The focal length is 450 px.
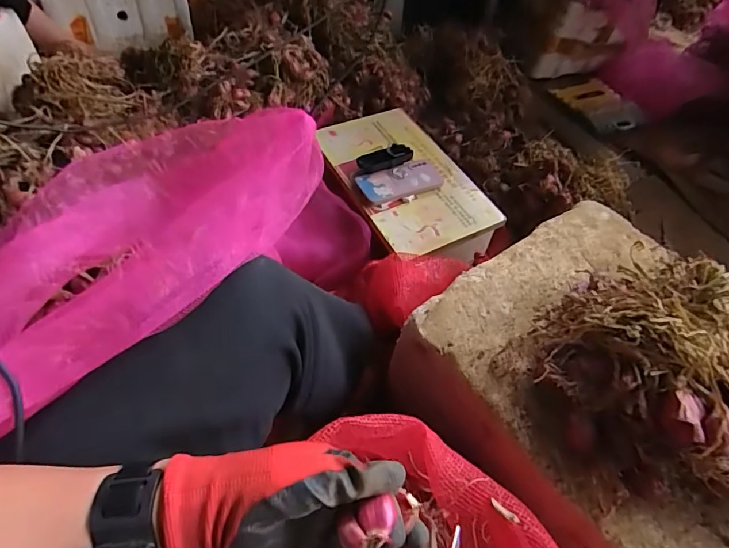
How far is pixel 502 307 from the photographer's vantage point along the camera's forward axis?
1.905 feet

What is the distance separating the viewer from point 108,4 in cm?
124.8

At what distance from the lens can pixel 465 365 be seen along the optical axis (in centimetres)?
53.5

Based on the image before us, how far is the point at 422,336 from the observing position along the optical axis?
567 mm

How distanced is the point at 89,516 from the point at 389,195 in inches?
26.95

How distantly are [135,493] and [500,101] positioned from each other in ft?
4.221

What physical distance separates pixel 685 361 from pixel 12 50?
4.671 feet

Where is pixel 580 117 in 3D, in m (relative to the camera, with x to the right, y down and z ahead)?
(0.699, -0.505, 1.463)

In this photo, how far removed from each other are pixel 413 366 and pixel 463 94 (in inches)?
37.70

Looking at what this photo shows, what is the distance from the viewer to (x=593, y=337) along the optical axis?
47.1cm

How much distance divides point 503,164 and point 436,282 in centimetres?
49.2

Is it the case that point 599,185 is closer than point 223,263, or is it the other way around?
point 223,263

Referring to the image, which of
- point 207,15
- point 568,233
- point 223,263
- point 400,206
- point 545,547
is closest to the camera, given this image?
point 223,263

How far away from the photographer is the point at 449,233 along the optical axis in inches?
32.01

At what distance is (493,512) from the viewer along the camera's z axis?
42.6cm

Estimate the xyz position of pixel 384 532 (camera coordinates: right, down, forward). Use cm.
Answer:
(1.2, 16.1, 28.2)

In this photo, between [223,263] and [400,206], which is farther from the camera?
[400,206]

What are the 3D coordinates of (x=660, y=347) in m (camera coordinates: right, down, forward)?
(0.267, 0.066, 0.408)

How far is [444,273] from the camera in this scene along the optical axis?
2.390 ft

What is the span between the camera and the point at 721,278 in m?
0.434

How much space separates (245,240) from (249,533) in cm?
21.3

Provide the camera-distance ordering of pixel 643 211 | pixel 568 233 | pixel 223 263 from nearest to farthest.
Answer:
pixel 223 263 → pixel 568 233 → pixel 643 211

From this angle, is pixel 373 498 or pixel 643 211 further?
pixel 643 211
